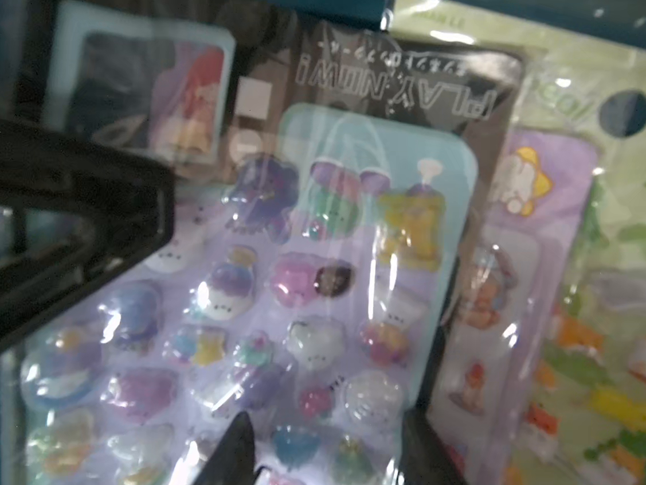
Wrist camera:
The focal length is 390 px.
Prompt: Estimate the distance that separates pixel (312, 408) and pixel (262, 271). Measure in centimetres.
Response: 3.5 centimetres

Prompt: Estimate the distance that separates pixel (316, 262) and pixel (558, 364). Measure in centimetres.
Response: 5.7 centimetres

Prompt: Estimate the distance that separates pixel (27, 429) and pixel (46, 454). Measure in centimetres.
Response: 0.9 centimetres

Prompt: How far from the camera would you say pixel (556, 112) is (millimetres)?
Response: 79 millimetres

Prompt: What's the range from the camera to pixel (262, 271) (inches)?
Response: 3.9 inches

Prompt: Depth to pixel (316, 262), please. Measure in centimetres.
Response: 9.7 centimetres

